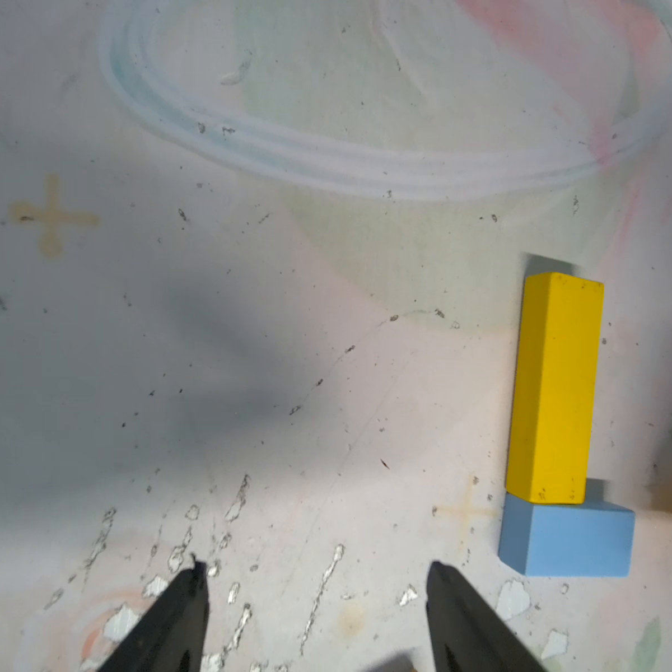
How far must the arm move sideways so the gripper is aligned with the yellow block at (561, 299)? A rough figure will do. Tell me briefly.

Just about 101 millimeters to the right.

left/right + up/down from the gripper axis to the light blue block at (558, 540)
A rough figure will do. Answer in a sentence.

In gripper coordinates, pointing the fingers straight at the light blue block at (558, 540) calls for a shift of 101 millimeters to the right and 47 millimeters down.

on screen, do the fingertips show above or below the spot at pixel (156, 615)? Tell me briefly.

In the image, the fingertips are above the spot at pixel (156, 615).

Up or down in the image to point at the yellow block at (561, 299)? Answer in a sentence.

That's a move up.

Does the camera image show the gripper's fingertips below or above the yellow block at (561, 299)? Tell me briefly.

In the camera image, the gripper's fingertips are below the yellow block at (561, 299).

